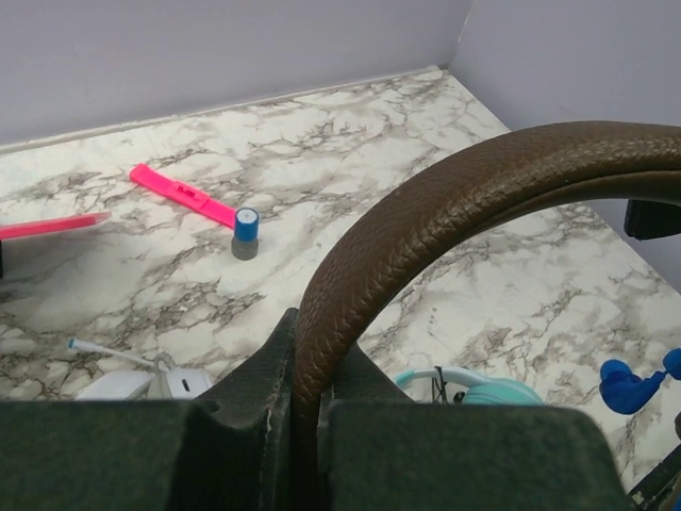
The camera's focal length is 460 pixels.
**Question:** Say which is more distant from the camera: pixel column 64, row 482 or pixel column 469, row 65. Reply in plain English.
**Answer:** Ranking pixel column 64, row 482 and pixel column 469, row 65 by depth, the farther comes out as pixel column 469, row 65.

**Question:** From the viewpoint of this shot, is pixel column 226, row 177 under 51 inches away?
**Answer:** Yep

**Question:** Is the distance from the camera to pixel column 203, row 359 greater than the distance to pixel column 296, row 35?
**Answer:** Nope

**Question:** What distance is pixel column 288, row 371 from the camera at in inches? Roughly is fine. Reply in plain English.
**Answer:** The camera depth at pixel column 288, row 371 is 4 inches.

